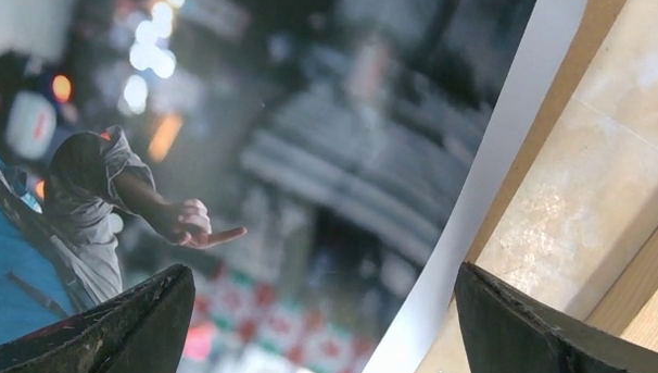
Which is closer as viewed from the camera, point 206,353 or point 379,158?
point 379,158

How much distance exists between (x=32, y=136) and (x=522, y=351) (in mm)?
193

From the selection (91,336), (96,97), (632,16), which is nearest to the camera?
(91,336)

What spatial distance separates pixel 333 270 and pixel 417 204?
0.04 meters

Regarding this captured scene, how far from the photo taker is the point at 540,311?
0.10 metres

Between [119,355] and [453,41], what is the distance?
13.8 cm

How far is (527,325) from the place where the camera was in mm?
94

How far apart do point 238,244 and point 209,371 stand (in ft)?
0.19

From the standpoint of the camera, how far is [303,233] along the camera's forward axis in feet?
0.60

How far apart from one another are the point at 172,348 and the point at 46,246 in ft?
0.34

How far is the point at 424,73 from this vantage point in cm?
16.6

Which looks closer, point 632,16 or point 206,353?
point 632,16

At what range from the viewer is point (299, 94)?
0.17m

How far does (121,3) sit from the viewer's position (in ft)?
0.58

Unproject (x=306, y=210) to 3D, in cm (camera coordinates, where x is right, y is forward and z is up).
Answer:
(-0.8, 18.0, -0.9)

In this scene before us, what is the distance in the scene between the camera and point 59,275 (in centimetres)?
19.9

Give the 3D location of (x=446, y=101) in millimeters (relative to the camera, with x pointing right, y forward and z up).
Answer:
(42, 167, 30)

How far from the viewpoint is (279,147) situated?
17.7cm

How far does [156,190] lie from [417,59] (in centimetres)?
11.1

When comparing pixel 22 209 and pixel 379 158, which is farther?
pixel 22 209

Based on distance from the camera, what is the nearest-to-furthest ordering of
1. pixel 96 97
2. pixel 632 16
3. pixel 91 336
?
pixel 91 336
pixel 632 16
pixel 96 97

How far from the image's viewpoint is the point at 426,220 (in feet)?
0.57

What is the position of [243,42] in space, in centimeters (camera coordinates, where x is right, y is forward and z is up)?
(-3.1, 17.2, 5.2)
